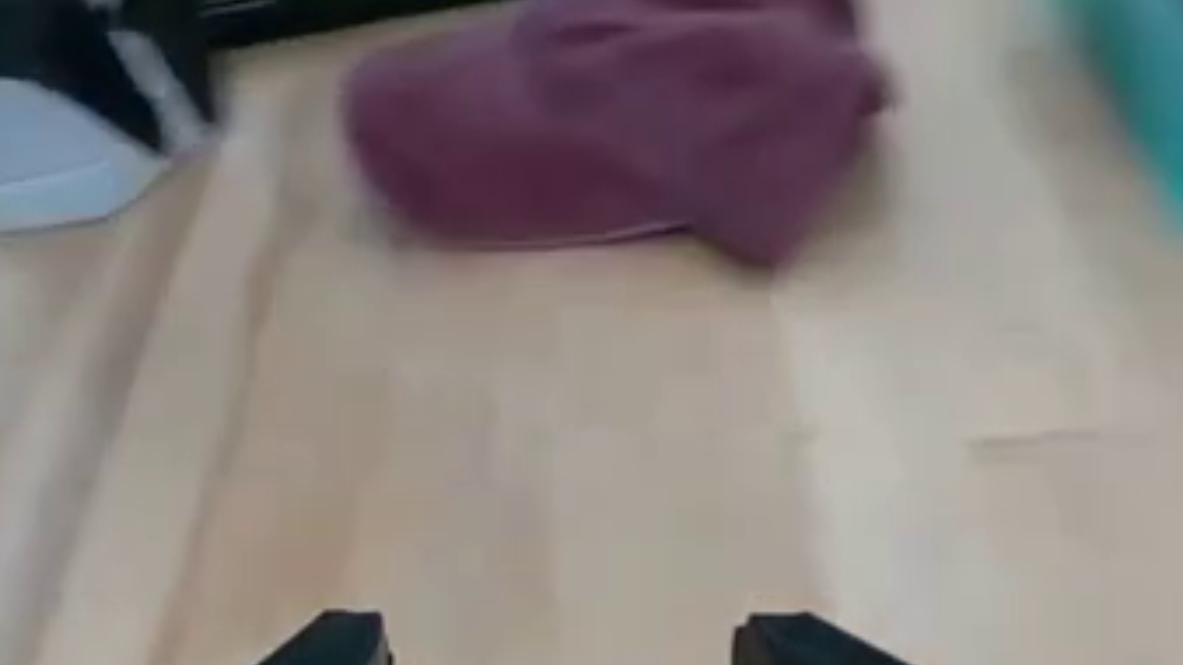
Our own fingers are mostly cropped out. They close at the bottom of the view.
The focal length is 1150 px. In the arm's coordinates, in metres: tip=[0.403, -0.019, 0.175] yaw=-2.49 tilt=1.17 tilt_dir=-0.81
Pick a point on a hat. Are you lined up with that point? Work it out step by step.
Hat: at (673, 89)
Where the gripper would land if lowered vertically: below the picture
Error right in the picture ≈ 0.037 m
Error up in the picture ≈ 0.305 m
Picture right, in the arm's axes = (cos(yaw), sin(yaw)) = (cos(-2.49), sin(-2.49)) = (-0.795, -0.606)
Picture up, in the arm's axes = (-sin(yaw), cos(yaw)) = (0.606, -0.795)
Move = error right × picture right + error up × picture up = 0.037 × (-0.795, -0.606) + 0.305 × (0.606, -0.795) = (0.155, -0.265) m
Goal = tip + move = (0.403, -0.019) + (0.155, -0.265) = (0.558, -0.284) m
Length of the move = √(0.155² + (-0.265)²) = 0.307 m
Lined up (within 0.02 m)? 0.307 ≥ 0.02, so no
